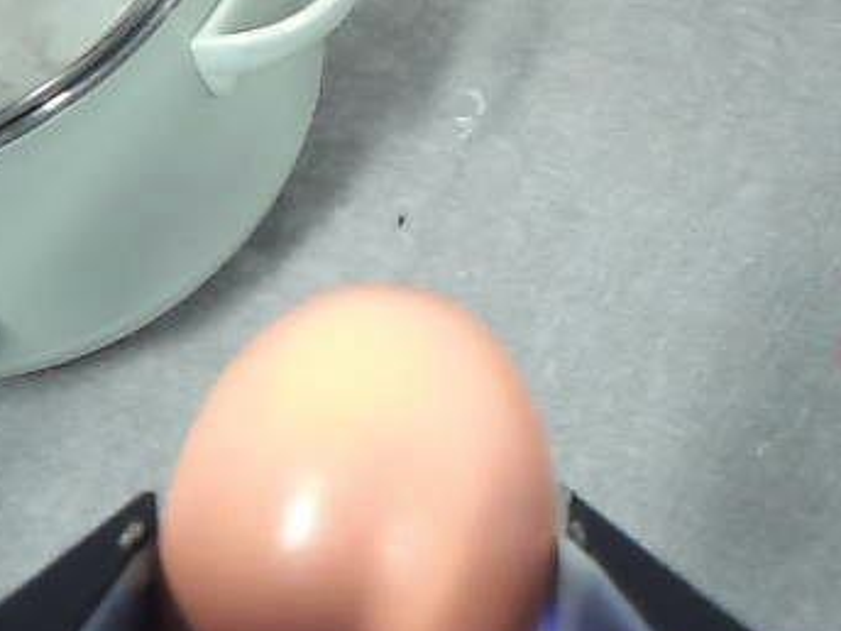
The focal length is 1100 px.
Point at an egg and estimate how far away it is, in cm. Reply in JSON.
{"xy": [360, 517], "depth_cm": 9.9}
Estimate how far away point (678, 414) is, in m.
0.36
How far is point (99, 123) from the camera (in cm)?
28.9
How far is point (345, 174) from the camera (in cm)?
41.7
